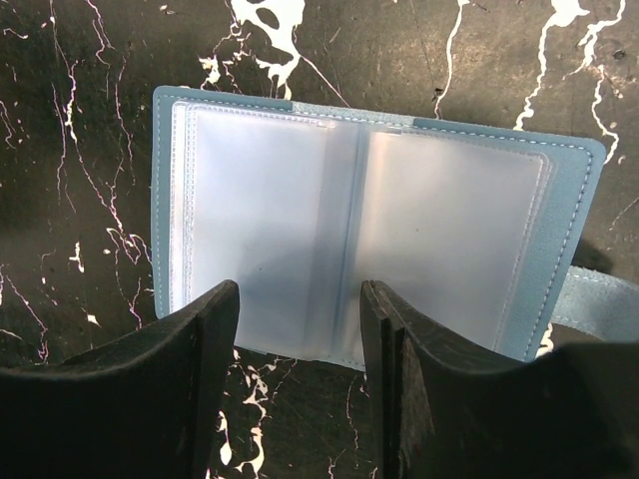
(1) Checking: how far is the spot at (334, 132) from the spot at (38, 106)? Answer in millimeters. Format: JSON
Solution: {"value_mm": 141}
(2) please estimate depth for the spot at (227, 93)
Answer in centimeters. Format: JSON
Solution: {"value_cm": 14.8}
